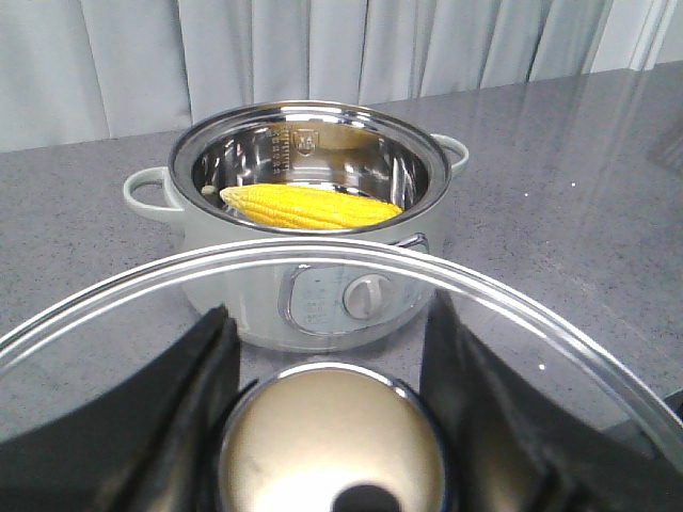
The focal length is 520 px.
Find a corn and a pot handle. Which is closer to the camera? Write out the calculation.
Corn: pixel (279, 205), depth ≈ 47.1 cm
Pot handle: pixel (172, 213), depth ≈ 39.2 cm
Comparison: 39.2 < 47.1
Closer: pot handle
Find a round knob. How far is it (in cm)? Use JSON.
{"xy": [368, 293], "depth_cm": 38.5}
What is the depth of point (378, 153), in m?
0.525
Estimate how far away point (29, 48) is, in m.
0.639
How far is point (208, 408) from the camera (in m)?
0.094
